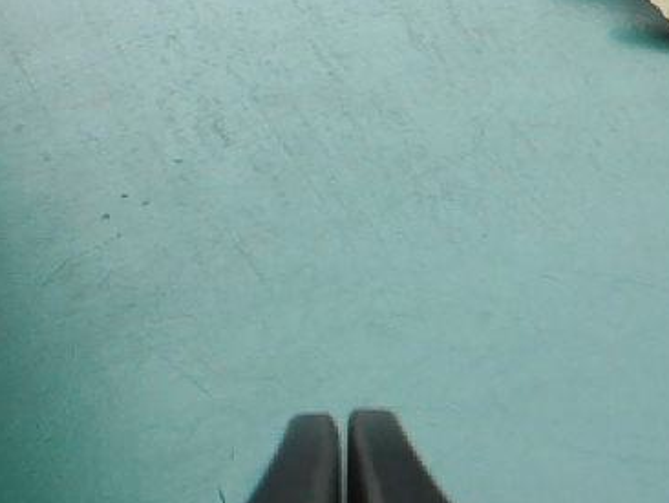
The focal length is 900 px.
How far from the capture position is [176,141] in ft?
1.33

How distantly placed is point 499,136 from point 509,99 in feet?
0.09

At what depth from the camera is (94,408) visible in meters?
0.32

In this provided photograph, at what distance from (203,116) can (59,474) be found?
183mm

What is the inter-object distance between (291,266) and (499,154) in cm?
11.0

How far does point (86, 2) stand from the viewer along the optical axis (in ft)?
1.58

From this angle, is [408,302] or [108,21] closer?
[408,302]

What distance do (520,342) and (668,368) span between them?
0.170ft

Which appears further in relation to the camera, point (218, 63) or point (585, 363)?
point (218, 63)

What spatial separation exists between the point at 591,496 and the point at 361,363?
0.09 m

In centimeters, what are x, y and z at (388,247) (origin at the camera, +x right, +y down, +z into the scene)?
(2.2, -0.1, 36.3)

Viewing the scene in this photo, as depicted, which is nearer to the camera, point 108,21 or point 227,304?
point 227,304

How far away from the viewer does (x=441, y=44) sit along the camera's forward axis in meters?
0.45

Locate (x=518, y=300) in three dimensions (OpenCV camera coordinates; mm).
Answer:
(70, 19, 344)

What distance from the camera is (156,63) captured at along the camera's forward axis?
1.462 feet

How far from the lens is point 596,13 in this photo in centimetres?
46.6

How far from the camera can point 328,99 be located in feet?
1.40

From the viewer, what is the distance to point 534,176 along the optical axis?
388 millimetres

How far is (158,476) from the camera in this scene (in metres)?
0.30

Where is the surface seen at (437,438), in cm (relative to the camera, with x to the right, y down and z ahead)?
(3.5, 6.3, 30.6)

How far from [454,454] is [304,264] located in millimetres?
99
